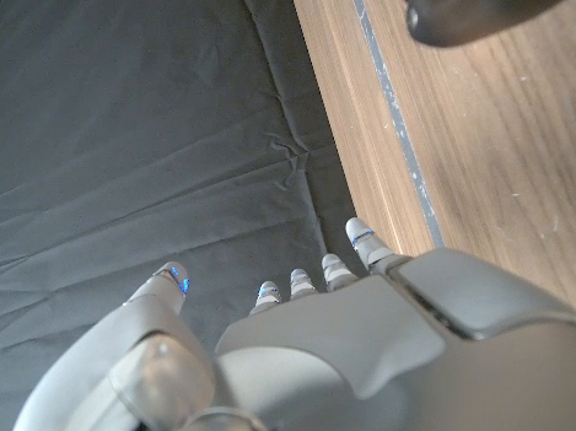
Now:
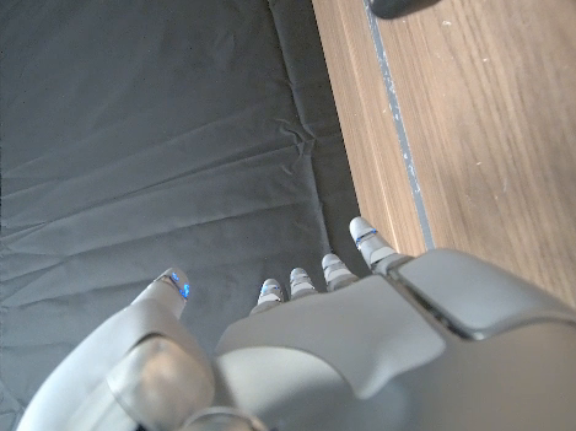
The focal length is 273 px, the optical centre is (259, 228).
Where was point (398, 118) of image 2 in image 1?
[404, 135]
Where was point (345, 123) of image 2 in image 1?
[340, 135]
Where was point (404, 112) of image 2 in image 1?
[411, 129]
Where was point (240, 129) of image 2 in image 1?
[229, 146]
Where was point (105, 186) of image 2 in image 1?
[89, 213]
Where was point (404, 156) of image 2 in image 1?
[412, 173]
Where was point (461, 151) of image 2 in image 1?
[489, 178]
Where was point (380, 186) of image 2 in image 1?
[383, 202]
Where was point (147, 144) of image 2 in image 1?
[133, 166]
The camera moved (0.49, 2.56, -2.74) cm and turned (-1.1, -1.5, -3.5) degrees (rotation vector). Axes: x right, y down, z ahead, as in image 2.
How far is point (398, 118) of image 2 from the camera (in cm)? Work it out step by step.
Match in image 1: (404, 135)
Lens distortion: small, but non-square pixels can throw off triangulation
Estimated depth ≈ 26.9 cm
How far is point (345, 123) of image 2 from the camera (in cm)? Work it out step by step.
Match in image 1: (340, 135)
Lens distortion: small, but non-square pixels can throw off triangulation
Estimated depth ≈ 48.6 cm
